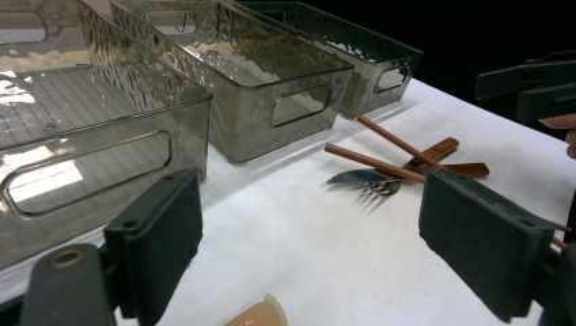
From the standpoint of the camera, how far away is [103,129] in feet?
0.507

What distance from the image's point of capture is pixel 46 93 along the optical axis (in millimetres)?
297

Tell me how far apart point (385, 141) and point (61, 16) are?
1.281ft

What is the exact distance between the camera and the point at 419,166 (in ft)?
1.020

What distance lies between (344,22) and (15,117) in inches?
18.19

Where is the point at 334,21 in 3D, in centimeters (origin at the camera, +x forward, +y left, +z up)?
(51.4, -8.2, 24.9)

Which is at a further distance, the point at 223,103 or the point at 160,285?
the point at 223,103

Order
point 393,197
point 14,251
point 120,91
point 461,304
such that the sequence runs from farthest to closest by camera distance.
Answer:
point 120,91 → point 393,197 → point 461,304 → point 14,251

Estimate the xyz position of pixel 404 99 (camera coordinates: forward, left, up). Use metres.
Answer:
(0.473, -0.187, 0.102)

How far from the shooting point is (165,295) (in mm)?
72

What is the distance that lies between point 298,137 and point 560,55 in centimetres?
26.8

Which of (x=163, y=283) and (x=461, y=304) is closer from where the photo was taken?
(x=163, y=283)

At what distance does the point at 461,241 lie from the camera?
8.0cm

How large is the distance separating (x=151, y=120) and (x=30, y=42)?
0.864 ft

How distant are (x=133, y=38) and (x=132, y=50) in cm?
1.3

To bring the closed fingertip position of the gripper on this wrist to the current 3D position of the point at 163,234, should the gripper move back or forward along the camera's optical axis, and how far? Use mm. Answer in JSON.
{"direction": "back", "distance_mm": 43}

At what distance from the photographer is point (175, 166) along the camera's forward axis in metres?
0.209

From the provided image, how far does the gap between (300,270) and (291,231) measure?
33 millimetres

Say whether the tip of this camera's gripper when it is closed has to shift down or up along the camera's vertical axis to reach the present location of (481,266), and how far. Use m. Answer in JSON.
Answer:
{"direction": "down", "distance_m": 0.019}

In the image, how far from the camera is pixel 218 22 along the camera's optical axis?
0.452m

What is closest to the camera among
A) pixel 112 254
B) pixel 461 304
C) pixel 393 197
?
pixel 112 254

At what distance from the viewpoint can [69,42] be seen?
1.108 feet

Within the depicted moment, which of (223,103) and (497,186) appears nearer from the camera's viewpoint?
(223,103)

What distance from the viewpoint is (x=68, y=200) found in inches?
6.43

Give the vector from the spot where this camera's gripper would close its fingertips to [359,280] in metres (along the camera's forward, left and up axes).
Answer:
(0.084, -0.038, -0.071)

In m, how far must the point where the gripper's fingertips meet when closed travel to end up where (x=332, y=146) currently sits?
0.175

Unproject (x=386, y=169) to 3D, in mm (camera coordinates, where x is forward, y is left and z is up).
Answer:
(281, -94, -6)
